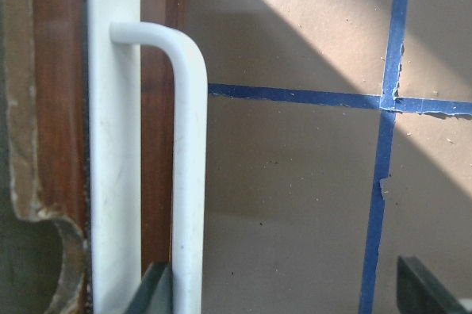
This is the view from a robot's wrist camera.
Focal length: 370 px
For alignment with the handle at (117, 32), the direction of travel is left.
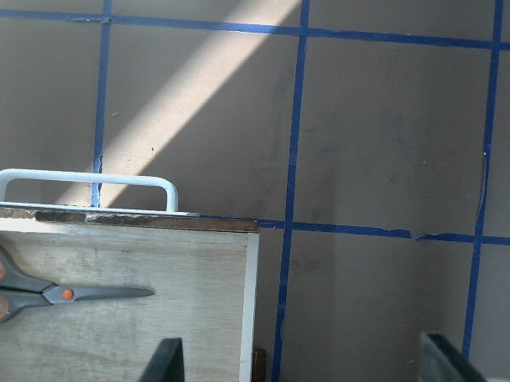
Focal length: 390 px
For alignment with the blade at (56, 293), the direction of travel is left.
